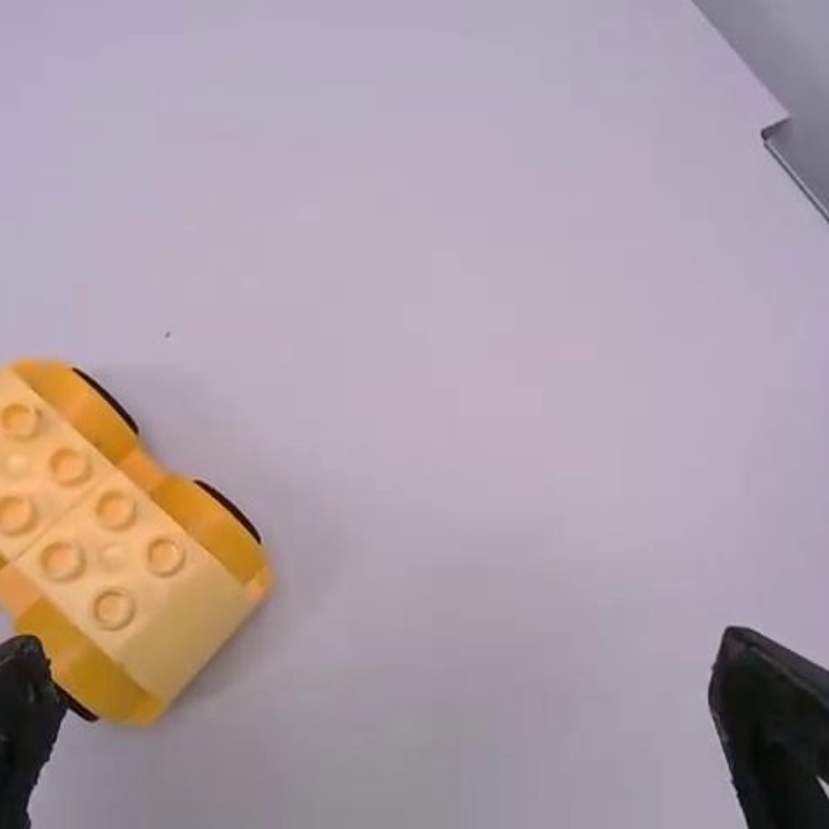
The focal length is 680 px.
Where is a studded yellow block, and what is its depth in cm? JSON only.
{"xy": [25, 491], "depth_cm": 15.6}
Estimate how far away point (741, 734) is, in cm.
8.7
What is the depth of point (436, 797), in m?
0.190
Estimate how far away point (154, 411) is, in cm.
21.0
